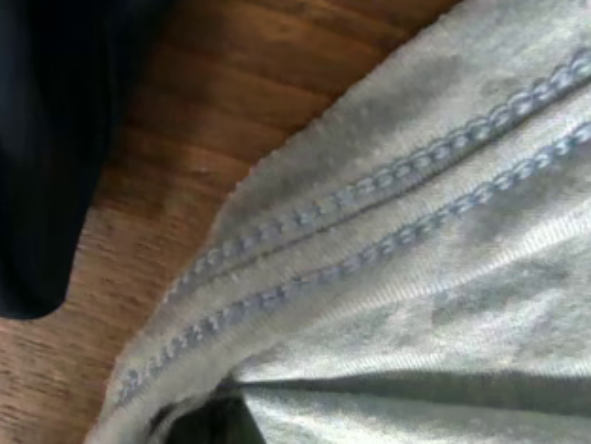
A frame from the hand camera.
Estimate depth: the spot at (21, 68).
About 6.1 centimetres.
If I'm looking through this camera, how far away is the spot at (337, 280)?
8.9 centimetres from the camera.
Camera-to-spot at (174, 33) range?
Its depth is about 7.9 centimetres.
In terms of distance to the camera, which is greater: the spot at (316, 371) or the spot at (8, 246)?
The spot at (316, 371) is the more distant one.
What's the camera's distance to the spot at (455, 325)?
Roughly 9.3 centimetres.
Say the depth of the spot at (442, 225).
The depth is 8.7 centimetres.
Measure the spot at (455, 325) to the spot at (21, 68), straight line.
Around 6.8 centimetres, point to point.
